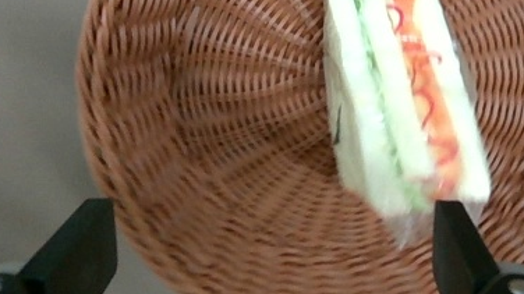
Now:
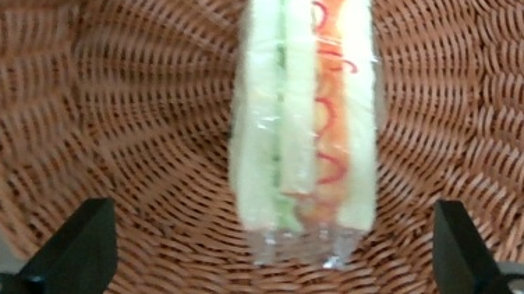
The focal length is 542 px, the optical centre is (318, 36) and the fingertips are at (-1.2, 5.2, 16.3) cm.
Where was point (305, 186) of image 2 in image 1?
[425, 169]
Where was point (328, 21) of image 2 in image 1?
[405, 21]
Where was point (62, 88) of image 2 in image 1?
[169, 129]
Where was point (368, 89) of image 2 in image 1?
[457, 75]
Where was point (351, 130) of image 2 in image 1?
[452, 113]
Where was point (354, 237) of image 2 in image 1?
[477, 207]
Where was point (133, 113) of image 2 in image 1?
[235, 139]
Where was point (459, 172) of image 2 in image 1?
out of view
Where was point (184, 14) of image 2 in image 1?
[264, 41]
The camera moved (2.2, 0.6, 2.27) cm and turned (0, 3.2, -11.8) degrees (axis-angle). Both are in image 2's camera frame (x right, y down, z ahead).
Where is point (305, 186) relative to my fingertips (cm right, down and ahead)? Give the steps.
Same point in image 1: (425, 169)
Lens distortion: small
Corrected for the turn = (425, 169) rotated by (0, -3.2, 11.8) degrees = (365, 184)
Disparity in x = 365 − 305 = 60 px
Pixels from centre = 365 − 318 = 47 px
Depth = (focal length × move right − pixels from centre × move ahead) ÷ disparity = (542 × 2.2 − 47 × 2.27) ÷ 60 = (1192.4 − 106.69) ÷ 60 = 1085.71 ÷ 60 = 18.1 cm
Right of the camera = (x − centre x) × depth ÷ focal length = (305 − 318) × 18.1 ÷ 542 = -0.4 cm
Down from the camera = (y − centre y) × depth ÷ focal length = (186 − 36) × 18.1 ÷ 542 = 5.0 cm
From the fingertips = (right, down, depth) − fingertips = (-0.4, 5.0, 18.1) − (-1.2, 5.2, 16.3) = (0.8, -0.2, 1.8) cm
Between the fingers? no
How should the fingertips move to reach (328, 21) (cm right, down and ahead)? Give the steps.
Same point in image 1: (405, 21)
Lens distortion: small
Corrected for the turn = (405, 21) rotated by (0, -3.2, 11.8) degrees = (376, 36)
Disparity in x = 376 − 328 = 48 px
Pixels from centre = 376 − 318 = 58 px
Depth = (focal length × move right − pixels from centre × move ahead) ÷ disparity = (542 × 2.2 − 58 × 2.27) ÷ 48 = (1192.4 − 131.66) ÷ 48 = 1060.74 ÷ 48 = 22.1 cm
Right of the camera = (x − centre x) × depth ÷ focal length = (328 − 318) × 22.1 ÷ 542 = 0.4 cm
Down from the camera = (y − centre y) × depth ÷ focal length = (21 − 36) × 22.1 ÷ 542 = -0.6 cm
From the fingertips = (right, down, depth) − fingertips = (0.4, -0.6, 22.1) − (-1.2, 5.2, 16.3) = (1.6, -5.8, 5.8) cm
Between the fingers? no
